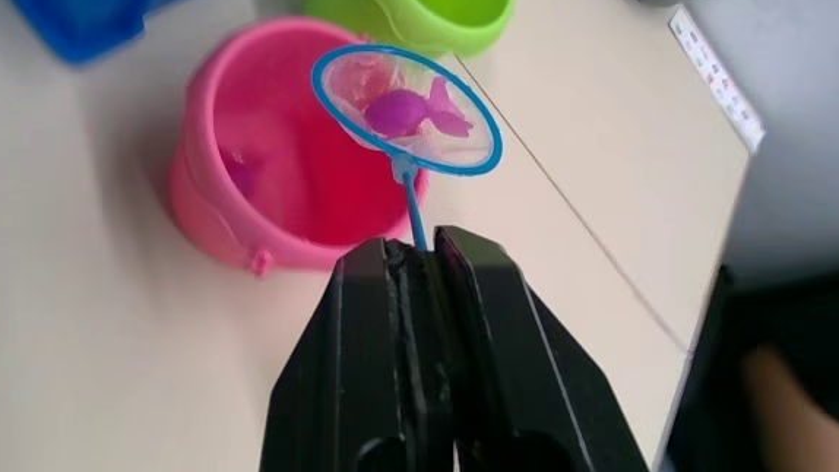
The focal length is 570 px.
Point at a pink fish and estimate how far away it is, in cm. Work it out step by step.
Position in the image: (398, 111)
Endpoints: (365, 108), (455, 106)
Size in pixels = sqrt((455 - 365)^2 + (108 - 106)^2) = 90 px
Actual size: about 3.5 cm
Depth = focal length * actual size / size in pixels = 570 * 3.5 / 90 = 22.2 cm
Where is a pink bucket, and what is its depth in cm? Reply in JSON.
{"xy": [274, 187], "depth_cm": 29.8}
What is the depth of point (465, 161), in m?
0.20
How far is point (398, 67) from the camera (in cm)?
22.0
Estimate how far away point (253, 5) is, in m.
0.34
